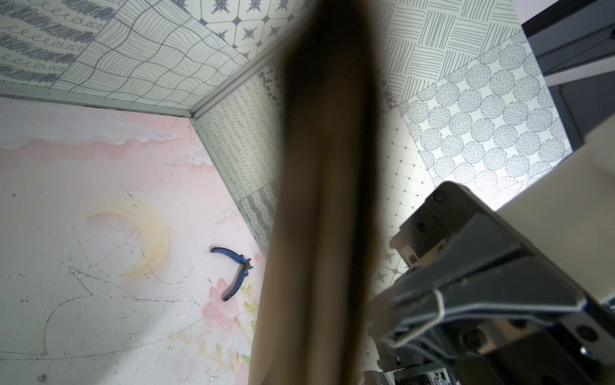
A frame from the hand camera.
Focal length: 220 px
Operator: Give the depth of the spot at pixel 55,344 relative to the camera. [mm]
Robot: Approx. 272 millimetres
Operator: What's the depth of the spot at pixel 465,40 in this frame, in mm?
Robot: Approx. 589 millimetres
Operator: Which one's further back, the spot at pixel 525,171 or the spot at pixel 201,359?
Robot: The spot at pixel 525,171
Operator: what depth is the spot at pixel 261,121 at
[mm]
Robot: Approx. 759 millimetres
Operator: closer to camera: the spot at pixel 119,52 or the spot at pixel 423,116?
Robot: The spot at pixel 119,52
